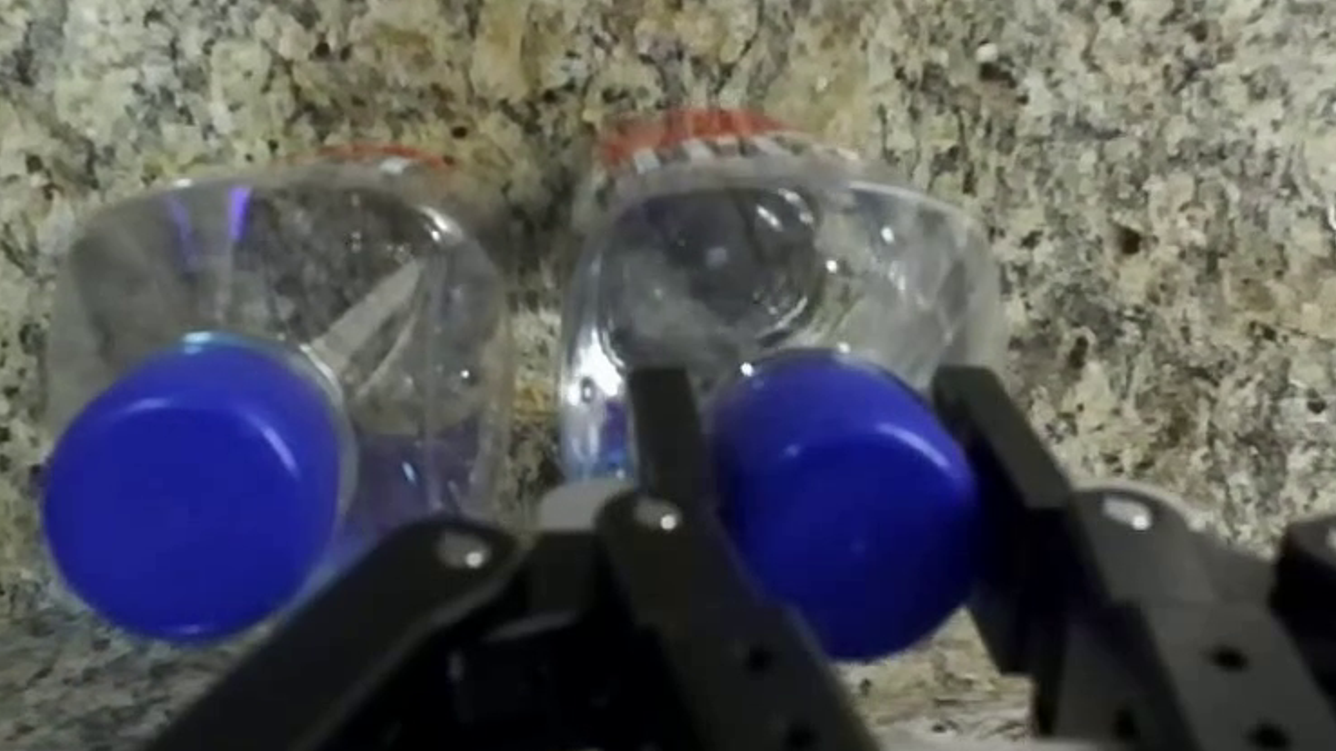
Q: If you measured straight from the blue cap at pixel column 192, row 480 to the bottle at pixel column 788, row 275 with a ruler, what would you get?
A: about 8.6 cm
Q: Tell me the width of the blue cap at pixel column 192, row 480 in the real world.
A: about 3.1 cm
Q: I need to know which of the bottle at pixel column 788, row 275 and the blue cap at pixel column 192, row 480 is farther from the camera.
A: the bottle
